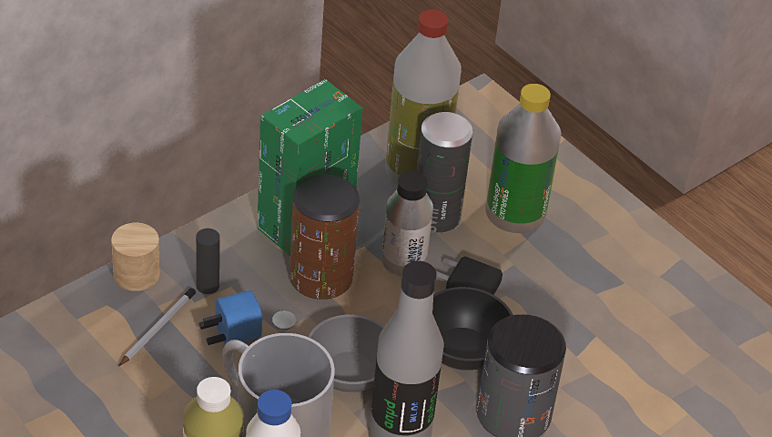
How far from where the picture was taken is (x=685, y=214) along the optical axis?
3.28m

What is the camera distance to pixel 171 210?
2.48 m

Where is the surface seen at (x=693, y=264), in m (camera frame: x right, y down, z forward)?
(0.327, 0.049, 1.989)

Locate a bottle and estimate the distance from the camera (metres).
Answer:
[407, 223], 1.893 metres

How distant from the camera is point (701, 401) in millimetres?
1856

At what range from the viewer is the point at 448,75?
1938 mm

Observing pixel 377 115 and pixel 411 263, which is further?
pixel 377 115

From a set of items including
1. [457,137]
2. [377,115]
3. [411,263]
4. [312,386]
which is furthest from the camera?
[377,115]

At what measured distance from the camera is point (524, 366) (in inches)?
68.02

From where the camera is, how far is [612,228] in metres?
2.02

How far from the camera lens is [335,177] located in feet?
6.13

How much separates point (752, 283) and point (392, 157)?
1.31 metres

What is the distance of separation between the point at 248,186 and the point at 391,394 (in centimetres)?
89.3

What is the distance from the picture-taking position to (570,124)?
3426 millimetres

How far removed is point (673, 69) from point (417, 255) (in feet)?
4.50

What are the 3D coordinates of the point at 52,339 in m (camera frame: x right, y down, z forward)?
(-0.332, 0.120, 1.855)

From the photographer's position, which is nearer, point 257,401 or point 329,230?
point 257,401

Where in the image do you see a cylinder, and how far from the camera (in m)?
[208,260], 1.876 m

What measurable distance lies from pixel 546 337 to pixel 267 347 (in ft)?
0.86
